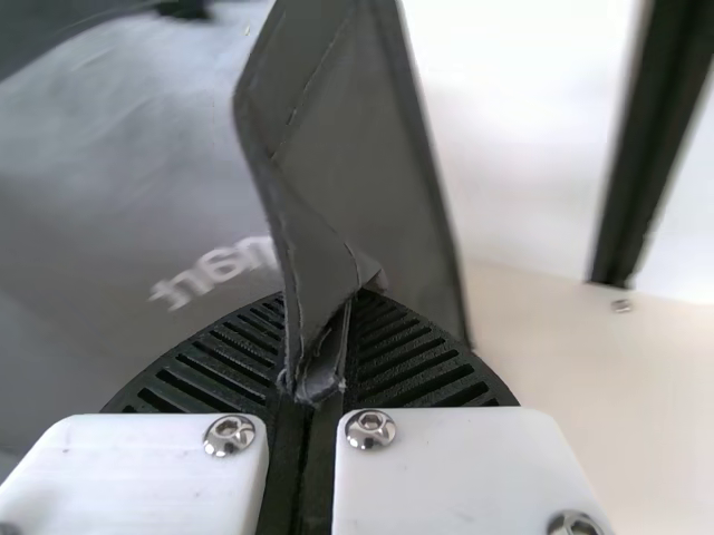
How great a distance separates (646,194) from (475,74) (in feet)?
0.526

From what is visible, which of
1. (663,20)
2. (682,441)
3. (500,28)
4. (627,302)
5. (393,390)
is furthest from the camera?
(627,302)

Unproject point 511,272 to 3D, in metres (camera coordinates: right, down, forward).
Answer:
(0.170, 0.006, 0.486)

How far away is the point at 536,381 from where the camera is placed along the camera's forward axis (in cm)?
41.4

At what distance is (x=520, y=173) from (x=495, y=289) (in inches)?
6.06

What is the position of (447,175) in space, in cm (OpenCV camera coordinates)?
(8.4, -8.5, 40.7)

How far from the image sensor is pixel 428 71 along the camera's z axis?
32.4cm

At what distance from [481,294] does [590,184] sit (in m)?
0.174

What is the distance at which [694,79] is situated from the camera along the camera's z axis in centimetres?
25.1

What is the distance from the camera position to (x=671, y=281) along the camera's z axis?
0.396m

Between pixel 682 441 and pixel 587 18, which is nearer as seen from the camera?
pixel 587 18

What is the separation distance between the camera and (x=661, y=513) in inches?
13.10

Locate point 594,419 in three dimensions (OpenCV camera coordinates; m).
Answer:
(0.208, 0.134, 0.382)

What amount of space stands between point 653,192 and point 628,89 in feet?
0.307

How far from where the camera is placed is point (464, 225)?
458 mm

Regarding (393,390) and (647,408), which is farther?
(647,408)

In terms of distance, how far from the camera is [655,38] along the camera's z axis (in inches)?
9.50

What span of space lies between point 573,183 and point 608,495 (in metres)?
0.253

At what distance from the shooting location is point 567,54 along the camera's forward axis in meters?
0.271

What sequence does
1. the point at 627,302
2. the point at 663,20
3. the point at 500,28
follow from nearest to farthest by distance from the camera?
the point at 663,20 < the point at 500,28 < the point at 627,302

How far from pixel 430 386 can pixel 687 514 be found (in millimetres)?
379

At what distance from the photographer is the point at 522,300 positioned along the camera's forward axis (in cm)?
46.4
